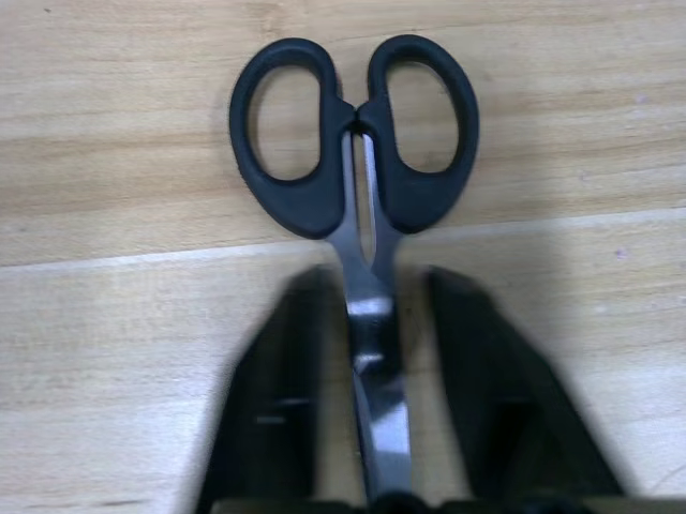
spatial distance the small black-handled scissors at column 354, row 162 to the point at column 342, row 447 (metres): 0.070
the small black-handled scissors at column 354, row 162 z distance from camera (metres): 0.112
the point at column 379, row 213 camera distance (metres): 0.106
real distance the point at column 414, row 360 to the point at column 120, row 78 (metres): 0.111
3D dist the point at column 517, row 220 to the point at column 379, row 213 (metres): 0.039
